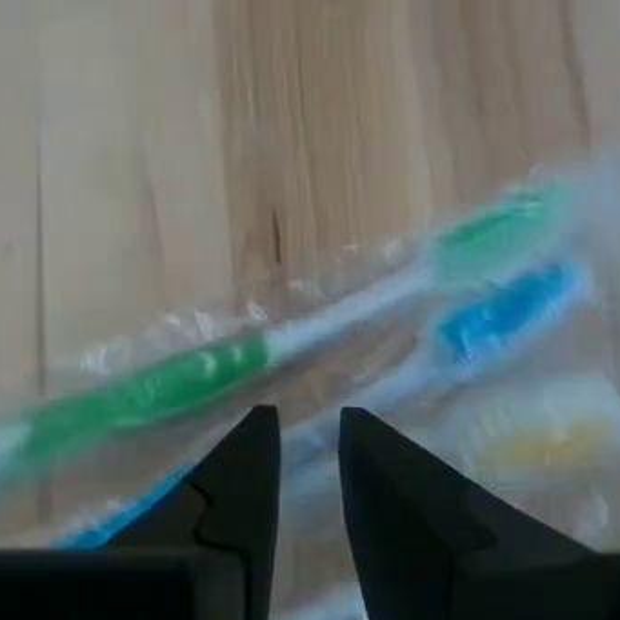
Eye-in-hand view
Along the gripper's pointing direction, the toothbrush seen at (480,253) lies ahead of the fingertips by 2 cm.
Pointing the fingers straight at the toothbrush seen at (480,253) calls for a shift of 4 cm to the right and 3 cm up.
